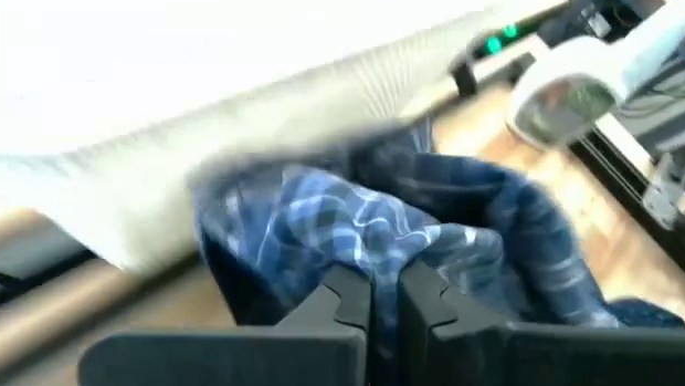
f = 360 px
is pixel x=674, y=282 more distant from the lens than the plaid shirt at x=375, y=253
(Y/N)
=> Y
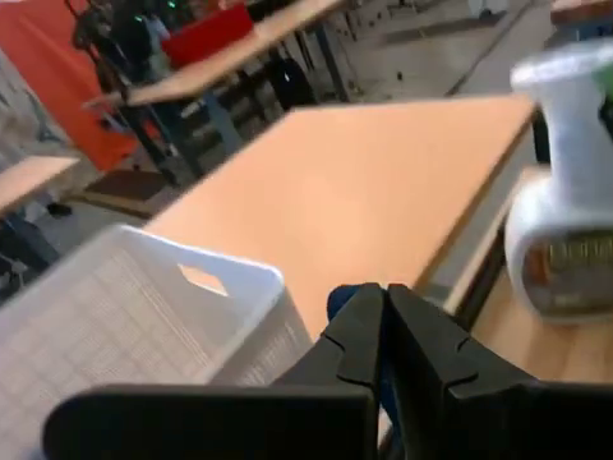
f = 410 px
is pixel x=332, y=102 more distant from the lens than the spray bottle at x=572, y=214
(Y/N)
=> Y
